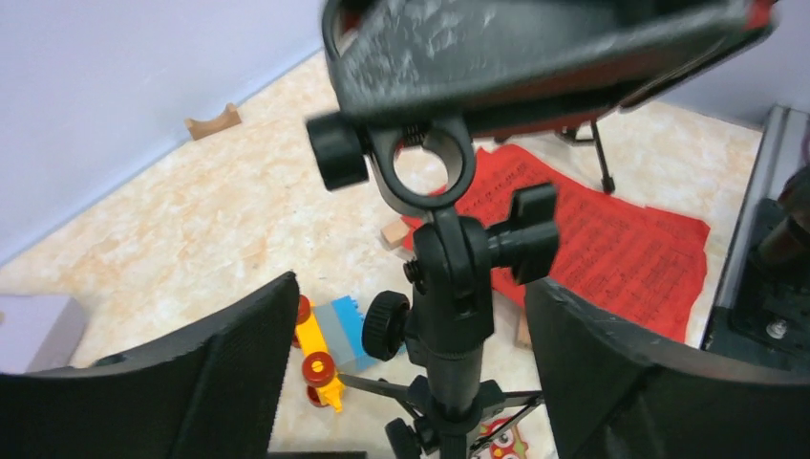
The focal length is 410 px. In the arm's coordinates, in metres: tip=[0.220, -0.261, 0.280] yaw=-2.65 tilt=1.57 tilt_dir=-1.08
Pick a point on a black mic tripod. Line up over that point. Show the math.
Black mic tripod: pixel (445, 327)
Going straight down, the gripper lands at: (411, 283)
Gap right in the picture ≈ 0.012 m
Gap up in the picture ≈ -0.029 m
Picture right, in the arm's axes = (cos(yaw), sin(yaw)) = (cos(-2.65), sin(-2.65)) = (-0.882, -0.472)
Picture up, in the arm's axes = (-sin(yaw), cos(yaw)) = (0.472, -0.882)
Move = gap right × picture right + gap up × picture up = 0.012 × (-0.882, -0.472) + (-0.029) × (0.472, -0.882) = (-0.024, 0.020) m
New position = tip + move = (0.220, -0.261) + (-0.024, 0.020) = (0.196, -0.241) m
Distance to move = √((-0.024)² + 0.020²) = 0.031 m
Lined up already (within 0.02 m)? 0.031 ≥ 0.02, so no
